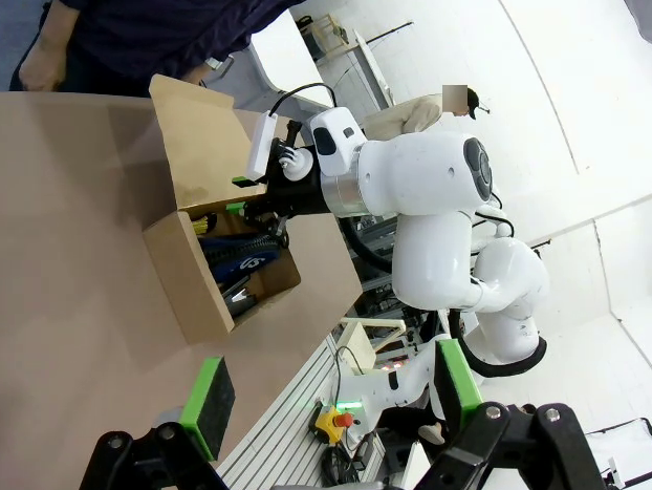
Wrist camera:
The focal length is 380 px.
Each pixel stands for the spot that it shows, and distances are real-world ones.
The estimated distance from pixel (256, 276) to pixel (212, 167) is 10 inches.
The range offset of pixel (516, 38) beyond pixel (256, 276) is 104 inches.
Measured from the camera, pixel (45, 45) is 17 inches away.
